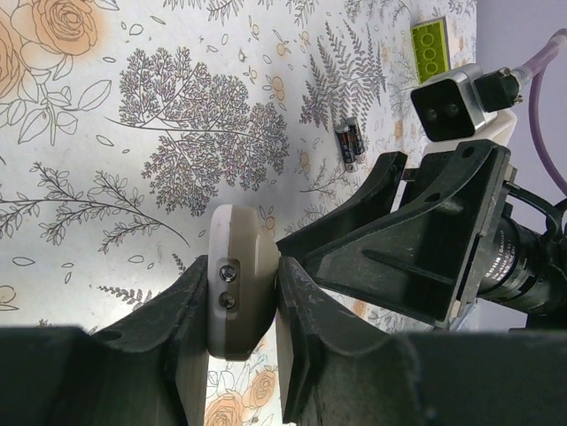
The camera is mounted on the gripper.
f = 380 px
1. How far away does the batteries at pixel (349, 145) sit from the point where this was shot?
32.9 cm.
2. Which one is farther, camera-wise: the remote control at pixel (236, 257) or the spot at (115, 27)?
The spot at (115, 27).
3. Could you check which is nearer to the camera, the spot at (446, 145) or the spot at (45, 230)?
The spot at (45, 230).
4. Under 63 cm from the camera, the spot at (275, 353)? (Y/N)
Y.
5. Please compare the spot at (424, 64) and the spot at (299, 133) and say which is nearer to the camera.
The spot at (299, 133).
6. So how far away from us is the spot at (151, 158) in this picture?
19.0 cm.
